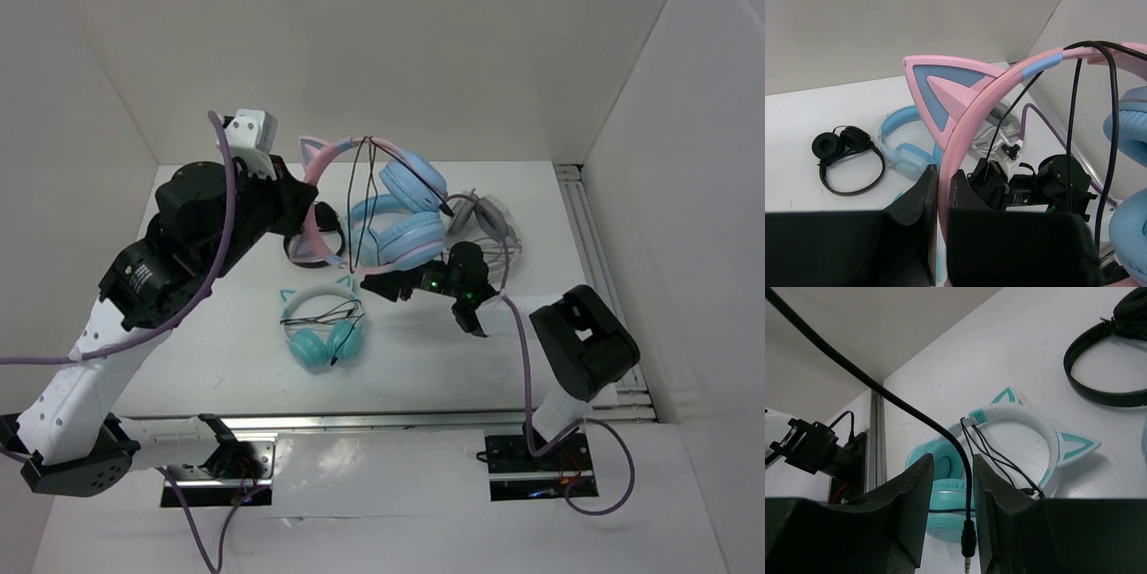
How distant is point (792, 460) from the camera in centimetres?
39.7

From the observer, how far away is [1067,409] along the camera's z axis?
31.4 centimetres

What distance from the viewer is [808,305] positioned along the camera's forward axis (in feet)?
1.730

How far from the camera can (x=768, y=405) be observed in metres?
0.658

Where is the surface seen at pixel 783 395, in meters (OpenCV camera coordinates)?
(-0.499, -0.093, 0.649)

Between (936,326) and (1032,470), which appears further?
(936,326)

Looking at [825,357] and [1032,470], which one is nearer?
[1032,470]

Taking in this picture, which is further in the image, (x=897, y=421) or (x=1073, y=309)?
(x=897, y=421)

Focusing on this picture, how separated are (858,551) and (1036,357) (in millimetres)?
412

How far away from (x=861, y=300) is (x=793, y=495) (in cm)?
52.3

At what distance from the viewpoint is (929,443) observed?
1.037 feet

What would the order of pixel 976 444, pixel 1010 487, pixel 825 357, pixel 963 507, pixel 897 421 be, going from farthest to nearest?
pixel 825 357
pixel 897 421
pixel 976 444
pixel 963 507
pixel 1010 487

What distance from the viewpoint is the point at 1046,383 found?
0.357 meters

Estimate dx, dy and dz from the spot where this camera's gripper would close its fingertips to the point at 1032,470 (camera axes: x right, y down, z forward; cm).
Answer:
(9.4, 3.3, 14.1)

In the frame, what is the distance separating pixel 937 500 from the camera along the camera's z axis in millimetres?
248

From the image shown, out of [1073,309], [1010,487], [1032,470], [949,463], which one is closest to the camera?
[1010,487]

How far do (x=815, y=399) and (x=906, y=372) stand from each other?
28.7cm

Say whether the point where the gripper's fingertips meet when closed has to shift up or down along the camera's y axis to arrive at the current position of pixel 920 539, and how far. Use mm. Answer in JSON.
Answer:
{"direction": "down", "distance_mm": 26}

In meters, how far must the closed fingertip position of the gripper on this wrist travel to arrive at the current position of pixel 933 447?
0.159

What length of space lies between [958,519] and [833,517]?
0.701ft

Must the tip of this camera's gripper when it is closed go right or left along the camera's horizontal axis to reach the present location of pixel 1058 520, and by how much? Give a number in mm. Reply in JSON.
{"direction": "right", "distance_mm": 19}

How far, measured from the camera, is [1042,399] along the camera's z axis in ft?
1.135

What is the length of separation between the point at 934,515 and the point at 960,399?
255 mm

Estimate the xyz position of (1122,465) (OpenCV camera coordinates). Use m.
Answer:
(0.168, 0.038, 0.242)

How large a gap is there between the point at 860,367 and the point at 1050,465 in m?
0.597

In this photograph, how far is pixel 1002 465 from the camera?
31.9cm

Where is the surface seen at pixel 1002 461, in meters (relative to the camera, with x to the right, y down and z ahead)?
(0.057, 0.044, 0.322)
